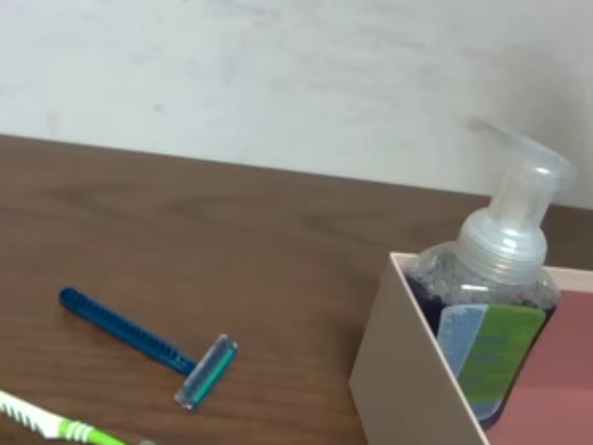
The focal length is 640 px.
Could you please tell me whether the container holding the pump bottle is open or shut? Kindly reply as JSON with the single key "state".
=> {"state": "open"}
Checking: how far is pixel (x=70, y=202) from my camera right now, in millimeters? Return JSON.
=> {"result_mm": 508}
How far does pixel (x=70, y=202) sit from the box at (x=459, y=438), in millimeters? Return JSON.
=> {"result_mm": 367}
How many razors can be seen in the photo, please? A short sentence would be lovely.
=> There is one razor in the photo.
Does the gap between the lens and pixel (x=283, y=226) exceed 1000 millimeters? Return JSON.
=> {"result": false}
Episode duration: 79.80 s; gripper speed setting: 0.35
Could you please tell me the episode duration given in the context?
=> 79.80 s
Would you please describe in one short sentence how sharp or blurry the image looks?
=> The image looks rather soft and slightly blurry.
